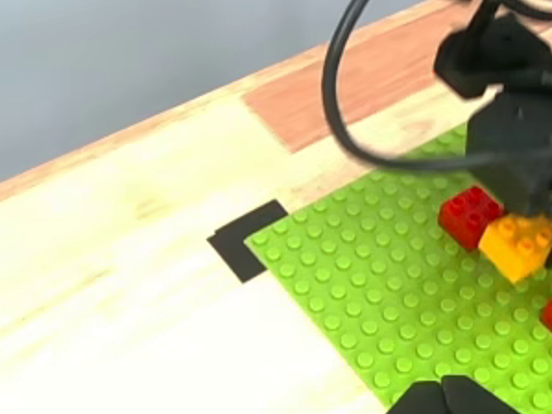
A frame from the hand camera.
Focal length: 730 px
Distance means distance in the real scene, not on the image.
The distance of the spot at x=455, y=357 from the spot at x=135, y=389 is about 183 millimeters.
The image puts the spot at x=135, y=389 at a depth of 414 millimeters.
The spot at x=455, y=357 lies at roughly 411 millimeters from the camera.
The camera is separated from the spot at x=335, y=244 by 471 millimeters.
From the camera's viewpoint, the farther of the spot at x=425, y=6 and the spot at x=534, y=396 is the spot at x=425, y=6.
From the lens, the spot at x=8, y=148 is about 1159 millimeters away.
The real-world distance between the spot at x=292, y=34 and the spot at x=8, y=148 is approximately 511 millimeters.
